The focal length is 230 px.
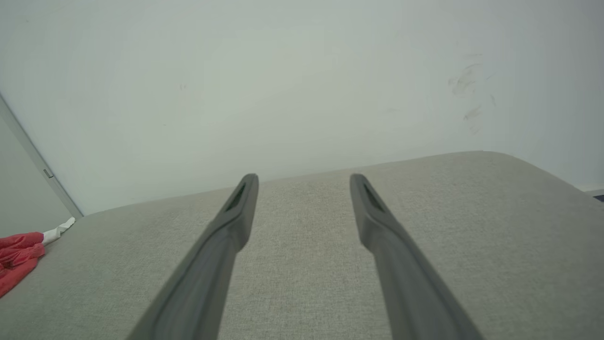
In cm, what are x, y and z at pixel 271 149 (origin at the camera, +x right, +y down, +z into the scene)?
(-8.9, -5.4, 69.6)

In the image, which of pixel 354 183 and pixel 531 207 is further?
pixel 531 207

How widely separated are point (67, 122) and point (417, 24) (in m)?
1.08

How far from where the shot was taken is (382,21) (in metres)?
0.53

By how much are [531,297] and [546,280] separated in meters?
0.03

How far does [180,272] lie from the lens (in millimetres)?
64

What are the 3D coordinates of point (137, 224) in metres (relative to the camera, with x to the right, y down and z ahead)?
(-0.342, 0.119, 0.469)

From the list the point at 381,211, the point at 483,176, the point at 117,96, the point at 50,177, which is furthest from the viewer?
the point at 50,177

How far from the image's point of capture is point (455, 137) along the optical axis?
0.63 meters

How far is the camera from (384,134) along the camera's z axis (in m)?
0.65

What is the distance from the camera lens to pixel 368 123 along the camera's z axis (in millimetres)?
635

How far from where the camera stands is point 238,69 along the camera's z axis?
609 millimetres

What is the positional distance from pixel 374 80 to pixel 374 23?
127mm

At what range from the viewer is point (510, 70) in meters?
0.54

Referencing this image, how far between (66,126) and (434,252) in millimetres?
1076

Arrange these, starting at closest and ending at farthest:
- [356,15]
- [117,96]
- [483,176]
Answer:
[483,176] → [356,15] → [117,96]

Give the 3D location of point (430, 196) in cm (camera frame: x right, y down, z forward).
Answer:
(19.8, 4.4, 34.8)

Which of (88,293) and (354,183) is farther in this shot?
(88,293)

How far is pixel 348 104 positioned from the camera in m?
0.62

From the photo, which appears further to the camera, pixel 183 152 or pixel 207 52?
pixel 183 152

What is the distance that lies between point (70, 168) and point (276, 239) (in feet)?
3.11

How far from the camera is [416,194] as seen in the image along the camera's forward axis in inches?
14.14

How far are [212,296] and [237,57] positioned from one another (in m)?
0.64
